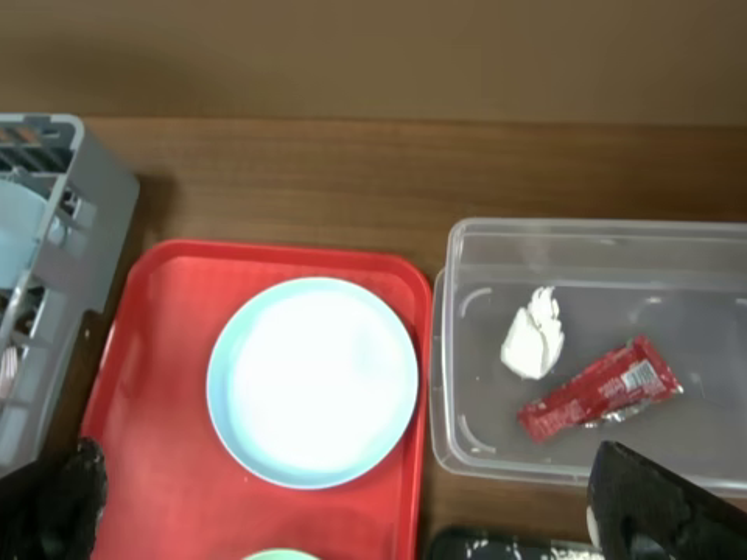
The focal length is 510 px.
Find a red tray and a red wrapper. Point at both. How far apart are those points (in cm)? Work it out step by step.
Red tray: at (190, 507), depth ≈ 42.4 cm
Red wrapper: at (629, 378), depth ≈ 41.5 cm
Offset in the image plane ≈ 38.2 cm
Depth offset = 42.4 - 41.5 = 0.9 cm
Total distance = √(offset in the image plane² + depth offset²) = √(38.2² + 0.9²) = 38.2 cm
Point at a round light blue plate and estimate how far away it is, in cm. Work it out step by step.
Pixel: (312, 374)
Edge pixels: (207, 384), (417, 384)
Span in pixels = 417 - 207 = 210 px
Actual span ≈ 18.5 cm
Distance = focal length · actual span / span in pixels = 510 · 18.5 / 210 = 44.9 cm
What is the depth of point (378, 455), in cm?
41.2
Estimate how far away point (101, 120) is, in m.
0.61
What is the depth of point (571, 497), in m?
0.40
